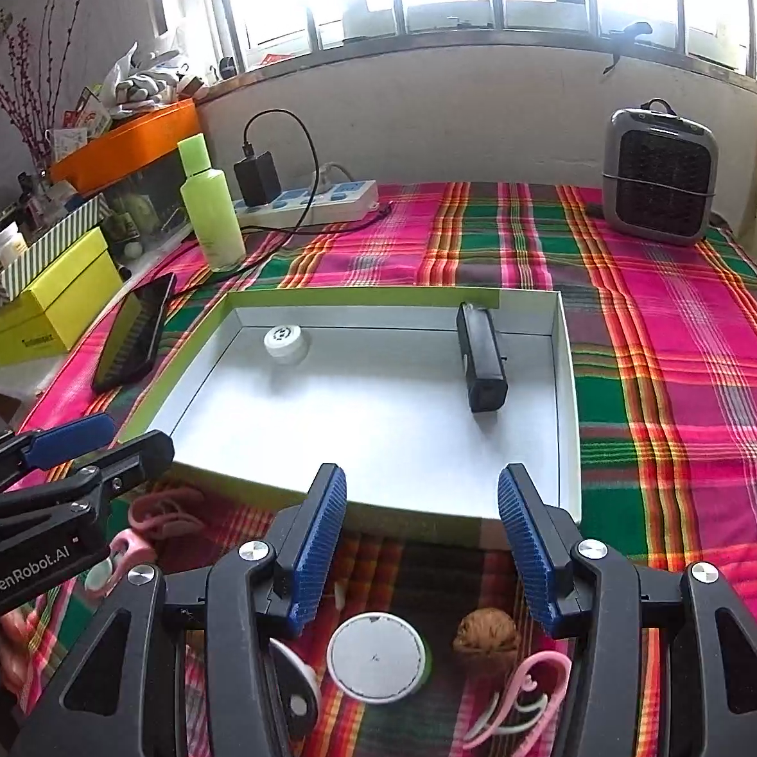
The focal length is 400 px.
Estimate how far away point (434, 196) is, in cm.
45.5
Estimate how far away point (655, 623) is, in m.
0.061
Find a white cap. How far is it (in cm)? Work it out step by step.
Pixel: (287, 345)
Opposite edges: (264, 344), (309, 344)
Size in pixels = 309 - 264 = 45 px
Physical size ≈ 3.0 cm
Distance = focal length · physical size / size in pixels = 400 · 3.0 / 45 = 26.7 cm
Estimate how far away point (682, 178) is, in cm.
27.6
